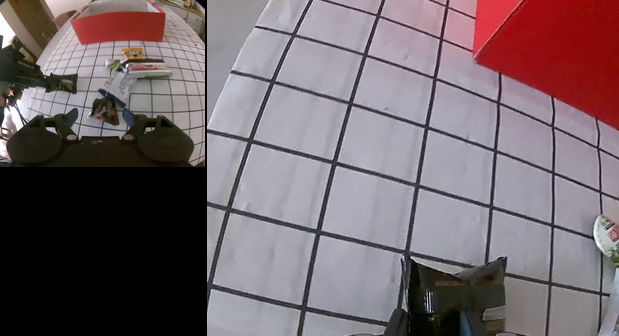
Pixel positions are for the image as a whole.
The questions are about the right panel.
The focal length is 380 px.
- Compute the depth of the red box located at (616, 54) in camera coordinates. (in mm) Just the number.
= 218
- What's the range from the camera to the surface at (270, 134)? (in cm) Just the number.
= 19.5
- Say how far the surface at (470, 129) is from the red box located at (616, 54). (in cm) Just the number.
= 11.1
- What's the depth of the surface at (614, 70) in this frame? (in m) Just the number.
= 0.233
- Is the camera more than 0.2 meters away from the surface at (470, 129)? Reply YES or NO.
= YES
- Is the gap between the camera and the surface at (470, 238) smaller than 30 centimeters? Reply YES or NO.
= YES
